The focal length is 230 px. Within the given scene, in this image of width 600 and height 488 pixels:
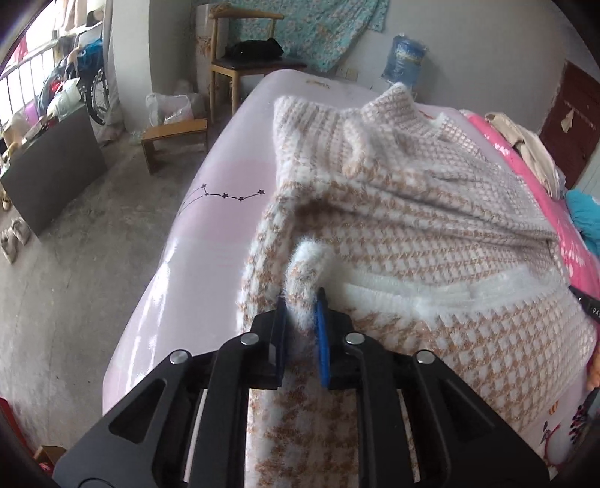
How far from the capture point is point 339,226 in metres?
0.163

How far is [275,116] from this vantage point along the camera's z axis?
0.763ft

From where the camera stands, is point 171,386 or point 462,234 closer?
point 171,386

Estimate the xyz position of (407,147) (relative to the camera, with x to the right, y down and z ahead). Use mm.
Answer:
(120, -104, 227)

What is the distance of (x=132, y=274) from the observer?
0.584m

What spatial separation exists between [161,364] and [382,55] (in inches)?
78.21

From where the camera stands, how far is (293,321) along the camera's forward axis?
0.103 meters

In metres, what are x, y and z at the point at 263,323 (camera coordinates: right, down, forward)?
(-0.016, 0.035, 0.093)

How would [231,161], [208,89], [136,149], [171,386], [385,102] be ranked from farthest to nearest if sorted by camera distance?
[208,89], [136,149], [385,102], [231,161], [171,386]

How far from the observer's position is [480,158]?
1.010ft

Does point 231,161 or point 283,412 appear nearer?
point 283,412

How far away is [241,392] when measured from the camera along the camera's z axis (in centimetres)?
5.6

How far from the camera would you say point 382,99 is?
297mm

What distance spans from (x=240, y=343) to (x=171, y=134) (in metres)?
0.987

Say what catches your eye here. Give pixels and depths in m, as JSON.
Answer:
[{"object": "bed", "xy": [210, 210], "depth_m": 0.170}]

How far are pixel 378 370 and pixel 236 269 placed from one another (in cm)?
10.8

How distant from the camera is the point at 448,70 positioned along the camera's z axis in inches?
48.40

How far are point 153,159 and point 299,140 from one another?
0.969m
